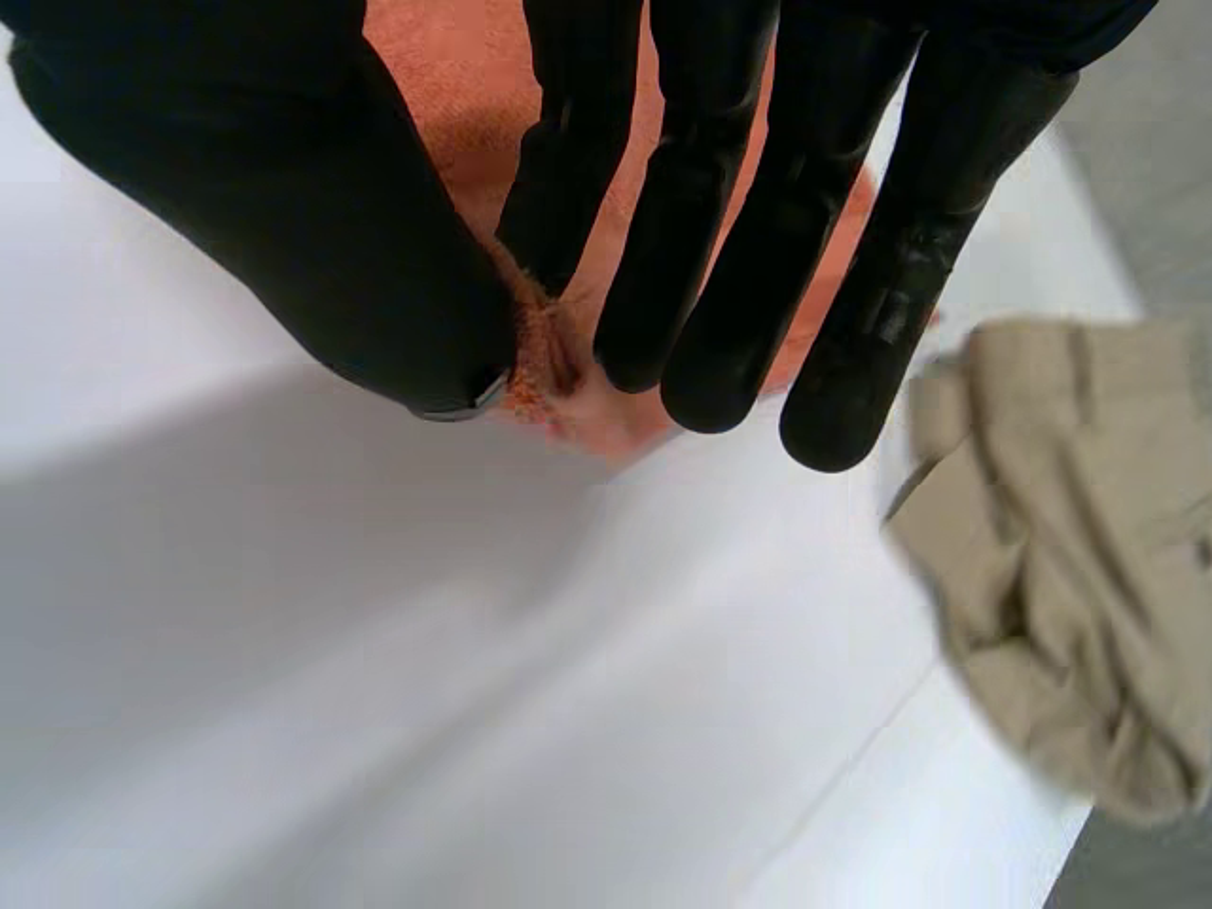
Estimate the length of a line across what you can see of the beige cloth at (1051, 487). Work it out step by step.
True size ≈ 20.9 cm
Endpoints: (1051, 322), (1051, 773)
Size in pixels = 773 - 322 = 451 px
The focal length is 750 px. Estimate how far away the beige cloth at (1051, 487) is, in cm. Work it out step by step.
Depth = focal length × true size / size in pixels = 750 × 20.9 / 451 = 34.8 cm
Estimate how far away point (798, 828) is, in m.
0.28
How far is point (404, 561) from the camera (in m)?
0.23
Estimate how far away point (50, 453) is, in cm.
18.7
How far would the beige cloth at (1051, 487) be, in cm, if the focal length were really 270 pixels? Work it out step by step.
Depth = focal length × true size / size in pixels = 270 × 20.9 / 451 = 12.5 cm
